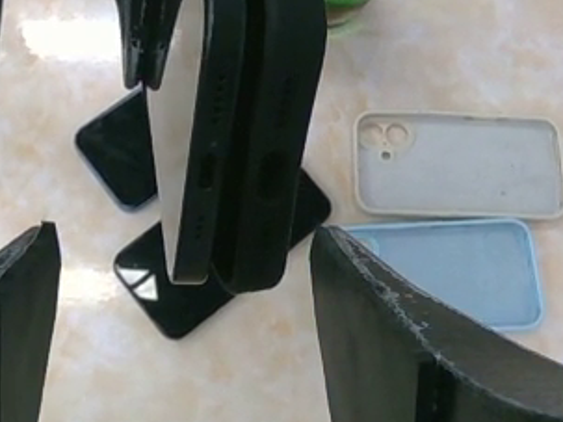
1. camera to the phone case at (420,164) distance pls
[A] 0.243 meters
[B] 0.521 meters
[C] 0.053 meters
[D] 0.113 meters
B
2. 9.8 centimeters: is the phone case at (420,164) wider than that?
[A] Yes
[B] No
B
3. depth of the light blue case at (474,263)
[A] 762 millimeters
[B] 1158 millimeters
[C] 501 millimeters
C
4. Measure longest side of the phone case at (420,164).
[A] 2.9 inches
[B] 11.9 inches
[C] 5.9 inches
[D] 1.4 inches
C
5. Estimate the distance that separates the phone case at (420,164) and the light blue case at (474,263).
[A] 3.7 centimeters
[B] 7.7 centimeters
B
